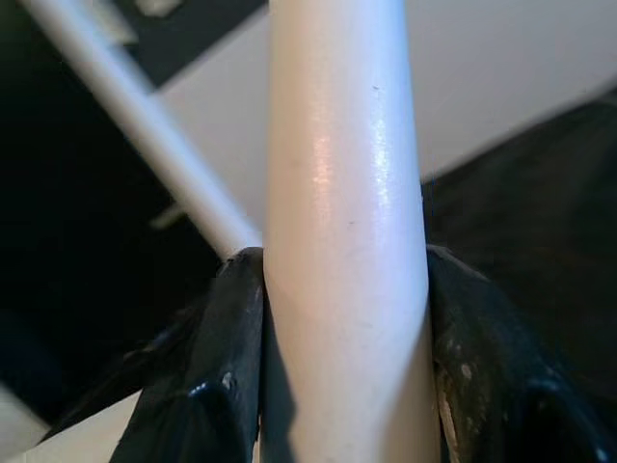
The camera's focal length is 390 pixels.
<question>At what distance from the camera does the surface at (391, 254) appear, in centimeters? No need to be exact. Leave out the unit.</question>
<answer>7</answer>
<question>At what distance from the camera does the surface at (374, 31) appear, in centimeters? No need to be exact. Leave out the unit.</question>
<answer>8</answer>
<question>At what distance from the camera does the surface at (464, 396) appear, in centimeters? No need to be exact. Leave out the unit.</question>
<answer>6</answer>
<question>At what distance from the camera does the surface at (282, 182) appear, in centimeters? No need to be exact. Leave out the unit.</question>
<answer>8</answer>
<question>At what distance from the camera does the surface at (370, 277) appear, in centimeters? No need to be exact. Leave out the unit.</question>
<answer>7</answer>
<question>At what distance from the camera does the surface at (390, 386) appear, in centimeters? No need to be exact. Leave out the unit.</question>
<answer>7</answer>
